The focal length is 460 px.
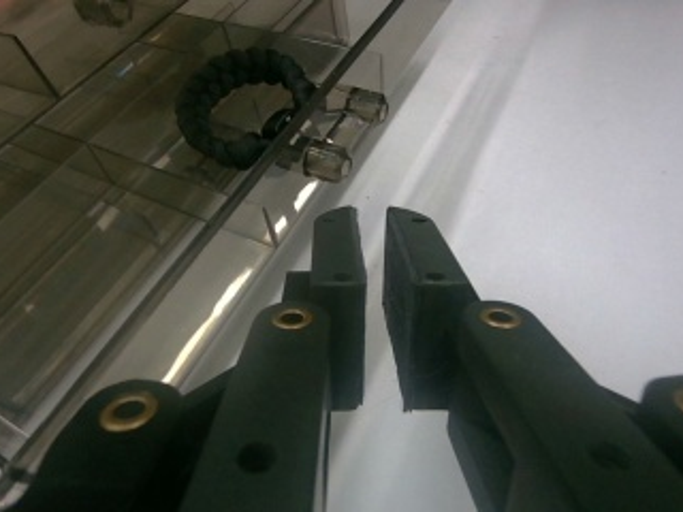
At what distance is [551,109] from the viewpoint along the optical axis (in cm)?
20.2

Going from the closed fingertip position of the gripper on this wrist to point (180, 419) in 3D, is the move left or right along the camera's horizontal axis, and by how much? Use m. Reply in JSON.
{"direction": "left", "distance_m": 0.030}

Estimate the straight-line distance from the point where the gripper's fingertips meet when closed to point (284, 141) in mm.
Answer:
41

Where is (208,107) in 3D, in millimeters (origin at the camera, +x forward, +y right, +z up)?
(166, -48, 53)

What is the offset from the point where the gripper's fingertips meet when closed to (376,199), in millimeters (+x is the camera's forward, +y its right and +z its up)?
(73, 5, 25)

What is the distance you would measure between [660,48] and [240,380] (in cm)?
25.4

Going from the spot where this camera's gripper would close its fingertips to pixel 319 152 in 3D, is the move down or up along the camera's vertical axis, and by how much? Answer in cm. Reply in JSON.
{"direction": "up", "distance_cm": 3.0}

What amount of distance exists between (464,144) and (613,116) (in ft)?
0.208

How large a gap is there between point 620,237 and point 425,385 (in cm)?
11.4

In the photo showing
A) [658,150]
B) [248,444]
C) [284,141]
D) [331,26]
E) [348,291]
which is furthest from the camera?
[331,26]

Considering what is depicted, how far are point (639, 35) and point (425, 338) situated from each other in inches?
9.12

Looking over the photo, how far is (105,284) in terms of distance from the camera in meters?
0.163

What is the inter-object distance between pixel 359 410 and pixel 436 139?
12.1 cm

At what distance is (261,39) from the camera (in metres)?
0.187

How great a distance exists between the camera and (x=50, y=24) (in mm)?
118

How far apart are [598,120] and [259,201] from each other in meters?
0.155

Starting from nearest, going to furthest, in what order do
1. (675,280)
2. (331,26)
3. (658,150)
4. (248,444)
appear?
(248,444), (675,280), (658,150), (331,26)

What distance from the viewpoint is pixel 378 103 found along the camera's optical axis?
139 millimetres

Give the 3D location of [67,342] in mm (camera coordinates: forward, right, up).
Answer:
(152, -91, -29)

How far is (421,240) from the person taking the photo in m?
0.093

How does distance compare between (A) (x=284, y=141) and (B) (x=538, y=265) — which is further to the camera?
(B) (x=538, y=265)

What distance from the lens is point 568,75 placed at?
0.215 metres

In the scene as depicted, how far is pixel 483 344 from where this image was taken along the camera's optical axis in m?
0.068

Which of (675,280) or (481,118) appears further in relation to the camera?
(481,118)

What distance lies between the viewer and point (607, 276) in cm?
15.0

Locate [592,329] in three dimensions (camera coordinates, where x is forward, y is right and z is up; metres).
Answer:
(0.140, 0.076, -0.022)
